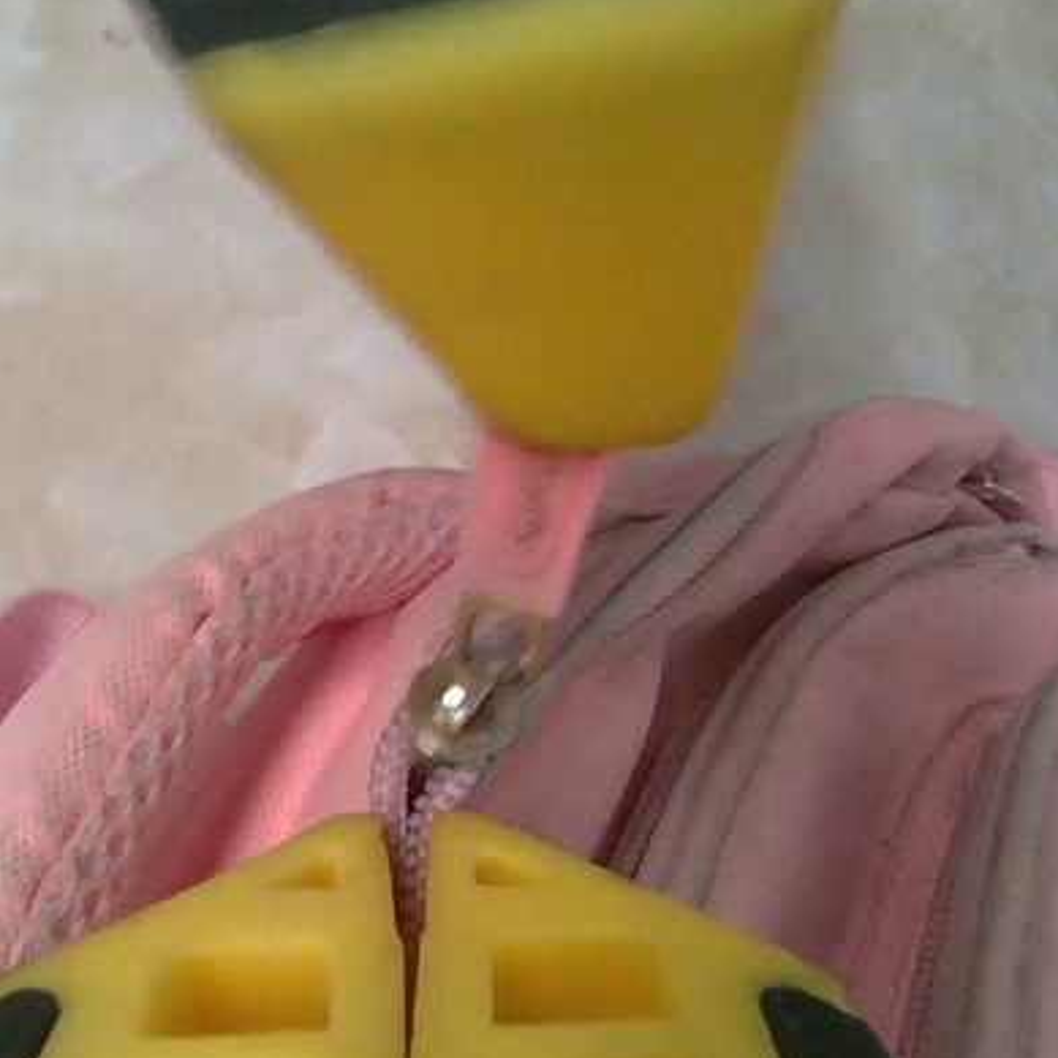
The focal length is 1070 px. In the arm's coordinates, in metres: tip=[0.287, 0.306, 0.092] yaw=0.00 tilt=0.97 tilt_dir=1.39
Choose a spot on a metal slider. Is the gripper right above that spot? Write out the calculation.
Metal slider: at (458, 700)
Going straight down, the gripper lands at: (260, 952)
Offset right in the picture ~ 0.004 m
Offset up in the picture ~ 0.014 m
Picture right, in the arm's axes = (cos(yaw), sin(yaw)) = (cos(0.00), sin(0.00)) = (1.000, 0.000)
Picture up, in the arm's axes = (-sin(yaw), cos(yaw)) = (0.000, 1.000)
Move = offset right * picture right + offset up * picture up = 0.004 * (1.000, 0.000) + 0.014 * (0.000, 1.000) = (0.004, 0.014) m
Goal = tip + move = (0.287, 0.306) + (0.004, 0.014) = (0.291, 0.320) m
Length of the move = sqrt(0.004**2 + 0.014**2) = 0.015 m
Lined up (within 0.02 m)? 0.015 < 0.02, so yes
